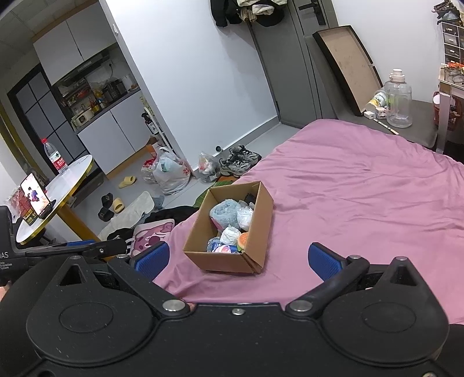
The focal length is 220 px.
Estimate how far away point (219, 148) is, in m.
1.663
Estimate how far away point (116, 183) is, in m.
2.201
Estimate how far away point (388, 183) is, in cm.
46.8
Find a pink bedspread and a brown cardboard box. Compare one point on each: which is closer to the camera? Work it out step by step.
Pink bedspread: pixel (353, 189), depth ≈ 50.9 cm
Brown cardboard box: pixel (250, 262), depth ≈ 41.0 cm
Comparison: 41.0 < 50.9
Answer: brown cardboard box
